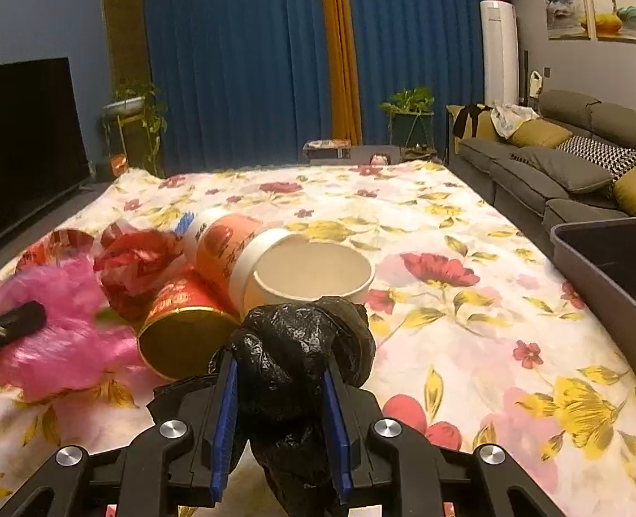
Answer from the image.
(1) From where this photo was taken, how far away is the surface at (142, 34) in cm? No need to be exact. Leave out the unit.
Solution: 257
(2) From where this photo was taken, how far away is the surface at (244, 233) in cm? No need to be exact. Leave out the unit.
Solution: 23
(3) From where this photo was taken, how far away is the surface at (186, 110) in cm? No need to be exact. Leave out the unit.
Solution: 303
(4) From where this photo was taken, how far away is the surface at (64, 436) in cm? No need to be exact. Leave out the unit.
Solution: 17
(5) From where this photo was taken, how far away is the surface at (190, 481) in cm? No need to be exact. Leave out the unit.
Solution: 6
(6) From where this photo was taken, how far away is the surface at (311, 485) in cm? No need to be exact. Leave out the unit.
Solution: 10
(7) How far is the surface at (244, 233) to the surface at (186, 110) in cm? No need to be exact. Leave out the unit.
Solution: 338
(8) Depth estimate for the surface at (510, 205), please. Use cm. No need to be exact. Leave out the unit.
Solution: 175
